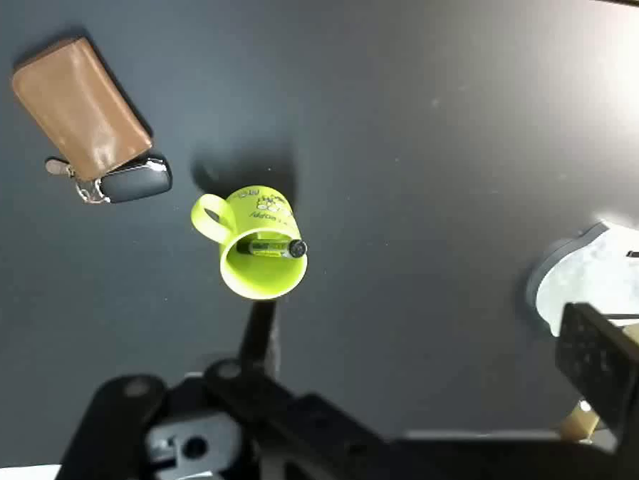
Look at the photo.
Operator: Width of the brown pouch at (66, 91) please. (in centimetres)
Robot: About 7.8 centimetres, judging by the image.
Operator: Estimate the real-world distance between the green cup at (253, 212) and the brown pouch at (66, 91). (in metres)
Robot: approx 0.198 metres
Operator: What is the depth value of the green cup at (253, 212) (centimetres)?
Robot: Somewhere near 53.2 centimetres.
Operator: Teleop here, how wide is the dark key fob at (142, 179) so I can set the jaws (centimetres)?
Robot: roughly 3.7 centimetres
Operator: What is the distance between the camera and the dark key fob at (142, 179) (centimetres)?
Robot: Approximately 53.5 centimetres.
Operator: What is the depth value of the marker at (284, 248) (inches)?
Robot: Close to 20.6 inches.
